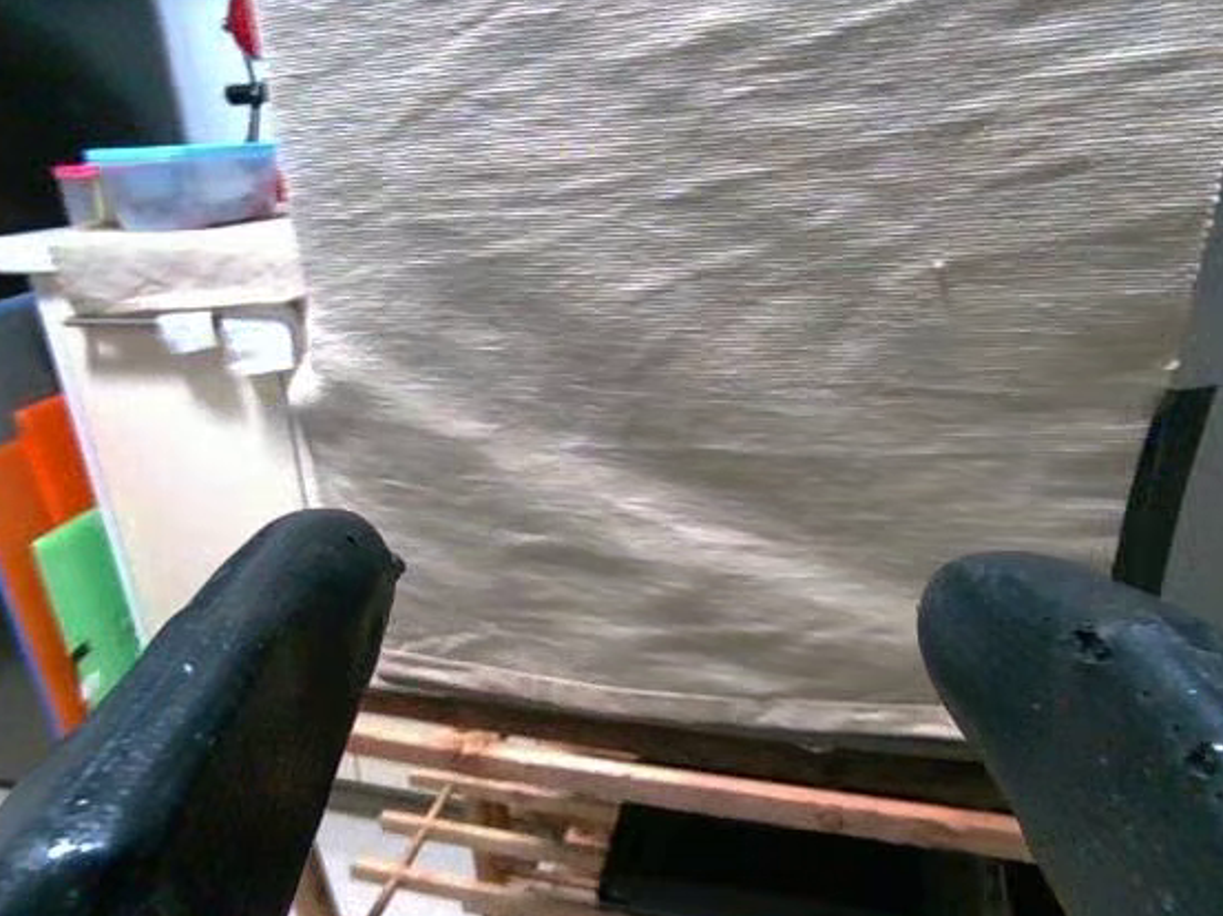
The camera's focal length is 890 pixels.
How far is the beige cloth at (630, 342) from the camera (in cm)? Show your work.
Real size ≈ 27.8 cm
Edges: (312, 342), (1179, 342)
Size in pixels = 1179 - 312 = 867 px
Distance = focal length · real size / size in pixels = 890 · 27.8 / 867 = 28.5 cm
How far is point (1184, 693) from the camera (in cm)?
6.4
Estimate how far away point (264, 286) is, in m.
0.841
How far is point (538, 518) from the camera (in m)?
0.321
